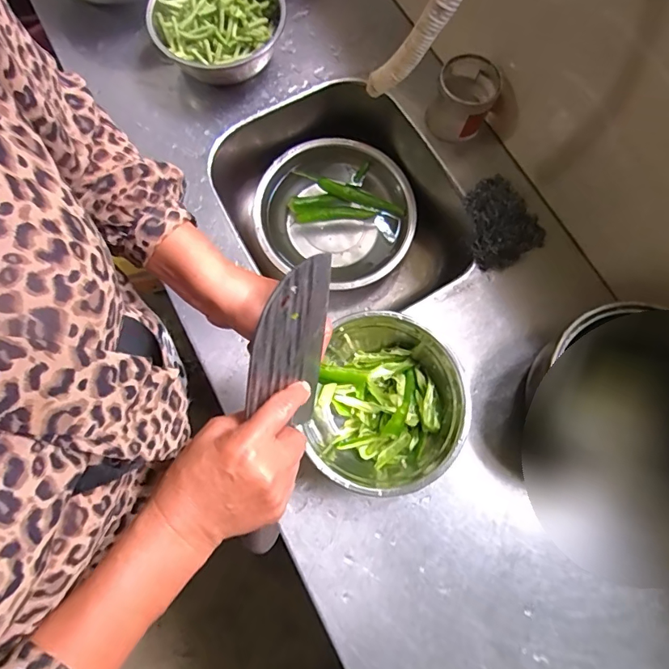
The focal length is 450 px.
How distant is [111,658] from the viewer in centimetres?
30.6

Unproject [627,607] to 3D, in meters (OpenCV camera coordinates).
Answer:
(0.332, 0.307, 0.565)

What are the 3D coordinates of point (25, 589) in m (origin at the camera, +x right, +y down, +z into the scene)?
(-0.134, 0.109, 0.206)

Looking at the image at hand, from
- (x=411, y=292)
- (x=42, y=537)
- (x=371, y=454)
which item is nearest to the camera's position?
(x=42, y=537)

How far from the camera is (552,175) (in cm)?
61.7

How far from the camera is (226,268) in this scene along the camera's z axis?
0.374 m

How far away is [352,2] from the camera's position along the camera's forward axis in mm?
743

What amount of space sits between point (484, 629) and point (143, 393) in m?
0.485

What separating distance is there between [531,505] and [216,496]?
0.408 metres

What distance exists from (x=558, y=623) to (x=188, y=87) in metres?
0.857

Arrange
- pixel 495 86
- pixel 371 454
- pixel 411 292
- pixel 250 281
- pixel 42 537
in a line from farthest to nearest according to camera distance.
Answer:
pixel 411 292 → pixel 495 86 → pixel 371 454 → pixel 250 281 → pixel 42 537

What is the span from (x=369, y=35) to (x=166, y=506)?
74.3 centimetres

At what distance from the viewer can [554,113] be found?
3.178 ft

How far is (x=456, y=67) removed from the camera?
65.8 centimetres

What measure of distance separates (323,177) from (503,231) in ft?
1.086

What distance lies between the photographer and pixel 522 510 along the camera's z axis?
1.873 ft

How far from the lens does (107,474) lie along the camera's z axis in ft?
0.965

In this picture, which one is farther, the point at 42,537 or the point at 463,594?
the point at 463,594

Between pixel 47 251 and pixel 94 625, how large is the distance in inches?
9.35

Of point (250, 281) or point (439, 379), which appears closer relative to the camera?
point (250, 281)

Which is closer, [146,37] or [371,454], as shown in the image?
[371,454]

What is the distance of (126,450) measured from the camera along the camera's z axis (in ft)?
0.900

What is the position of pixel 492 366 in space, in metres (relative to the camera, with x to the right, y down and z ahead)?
(0.203, 0.039, 0.603)
